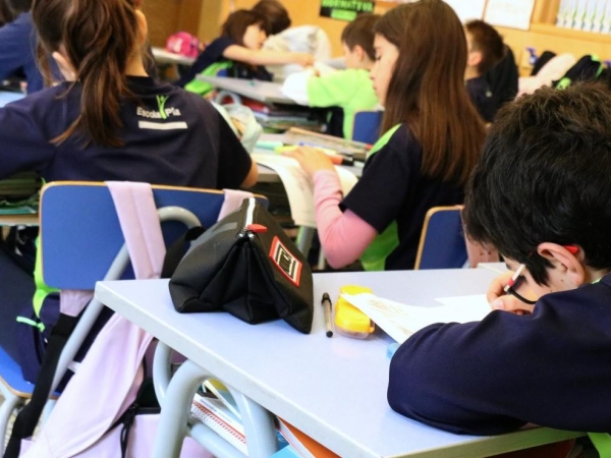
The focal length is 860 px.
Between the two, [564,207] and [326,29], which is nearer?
[564,207]

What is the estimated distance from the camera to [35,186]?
196 centimetres

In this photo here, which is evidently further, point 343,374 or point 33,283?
point 33,283

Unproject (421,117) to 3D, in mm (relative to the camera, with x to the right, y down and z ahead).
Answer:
(275, -265, 2049)

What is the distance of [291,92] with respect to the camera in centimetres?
390

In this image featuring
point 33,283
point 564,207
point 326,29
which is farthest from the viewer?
point 326,29

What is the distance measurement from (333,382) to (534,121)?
397 mm

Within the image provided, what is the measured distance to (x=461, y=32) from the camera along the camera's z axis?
6.92ft

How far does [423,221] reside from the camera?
6.91 feet

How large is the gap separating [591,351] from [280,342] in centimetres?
41

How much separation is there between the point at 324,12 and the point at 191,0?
1234 millimetres

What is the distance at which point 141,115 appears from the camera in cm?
175

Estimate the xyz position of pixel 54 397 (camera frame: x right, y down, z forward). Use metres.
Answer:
(-0.46, 0.31, 1.60)

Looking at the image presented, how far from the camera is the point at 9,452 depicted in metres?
1.58

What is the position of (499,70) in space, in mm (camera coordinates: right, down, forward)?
(1017, -830, 4515)

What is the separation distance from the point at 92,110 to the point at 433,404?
100 cm

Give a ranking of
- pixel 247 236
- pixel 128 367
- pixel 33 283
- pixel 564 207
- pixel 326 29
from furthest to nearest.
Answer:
pixel 326 29
pixel 33 283
pixel 128 367
pixel 247 236
pixel 564 207

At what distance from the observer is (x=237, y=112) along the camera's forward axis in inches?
106

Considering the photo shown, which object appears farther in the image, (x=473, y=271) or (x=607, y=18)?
(x=607, y=18)

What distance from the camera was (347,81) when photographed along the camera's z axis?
149 inches

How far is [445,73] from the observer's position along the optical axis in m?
2.09

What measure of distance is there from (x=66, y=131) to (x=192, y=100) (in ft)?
1.02

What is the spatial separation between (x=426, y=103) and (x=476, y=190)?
3.24 ft
